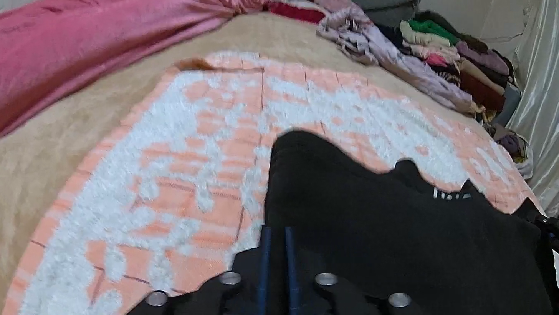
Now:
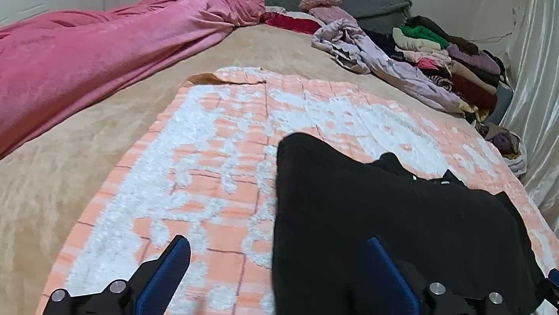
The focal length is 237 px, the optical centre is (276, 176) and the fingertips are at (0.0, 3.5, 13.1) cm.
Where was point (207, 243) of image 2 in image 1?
[172, 281]
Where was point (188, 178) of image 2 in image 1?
[154, 189]
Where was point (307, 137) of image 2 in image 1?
[309, 136]
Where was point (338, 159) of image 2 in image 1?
[348, 165]
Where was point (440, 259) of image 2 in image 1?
[459, 293]
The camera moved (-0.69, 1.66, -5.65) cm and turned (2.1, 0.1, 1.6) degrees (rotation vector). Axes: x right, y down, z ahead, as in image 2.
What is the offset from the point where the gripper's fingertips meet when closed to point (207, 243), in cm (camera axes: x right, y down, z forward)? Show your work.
In image 1: (172, 281)
Lens distortion: too large to triangulate
Estimated depth: about 17.5 cm
Right of the camera: about -5.4 cm
Down from the camera: about 5.3 cm
Offset = (right, down, depth) - fingertips = (-5.4, 5.3, 17.5) - (0.0, 3.5, 13.1) = (-5.4, 1.8, 4.4) cm
Would the fingertips close on that exact spot? no
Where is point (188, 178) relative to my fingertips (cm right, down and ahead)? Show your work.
In image 1: (154, 189)
Lens distortion: too large to triangulate
Estimated depth: about 22.0 cm
Right of the camera: about -8.6 cm
Down from the camera: about 0.2 cm
Offset = (right, down, depth) - fingertips = (-8.6, 0.2, 22.0) - (0.0, 3.5, 13.1) = (-8.6, -3.3, 8.9) cm
Would the fingertips close on that exact spot? no
